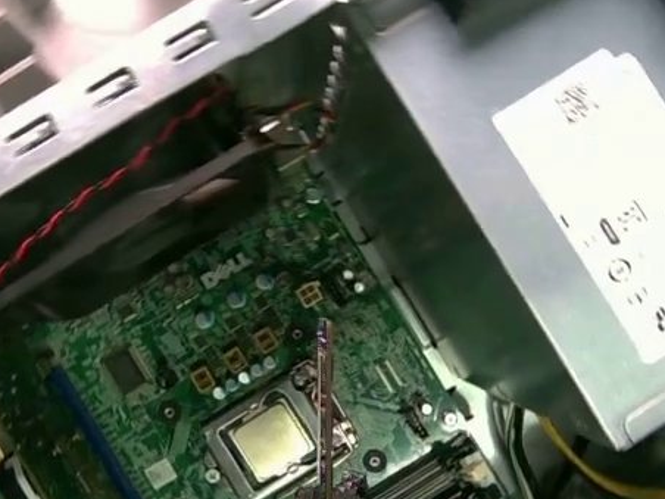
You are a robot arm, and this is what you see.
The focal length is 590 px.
Q: Any idea how far the socket at pixel column 269, row 445 is from the metal power supply box at pixel column 556, row 215 in cm?
A: 18.3 cm
Q: Tell which is farther away: the metal power supply box at pixel column 556, row 215 or the surface at column 377, row 396.
A: the surface at column 377, row 396
Q: how far away is the surface at column 61, row 445 from the camera in this shot
In cm, please.
A: 23.8 cm
Q: Any idea how far the surface at column 61, row 445 is from the surface at column 608, row 331 in cm?
A: 21.5 cm
Q: The socket at pixel column 269, row 445 is how far from the camera in cm?
A: 28.0 cm
Q: Camera distance of the surface at column 355, row 264 in cm?
A: 29.8 cm
Q: Let me know whether the surface at column 471, row 221 is farther from the camera than 40 cm. (yes/no)
A: no
Q: Which has the larger distance to the camera, the surface at column 372, row 255 or the surface at column 608, row 331?
A: the surface at column 372, row 255
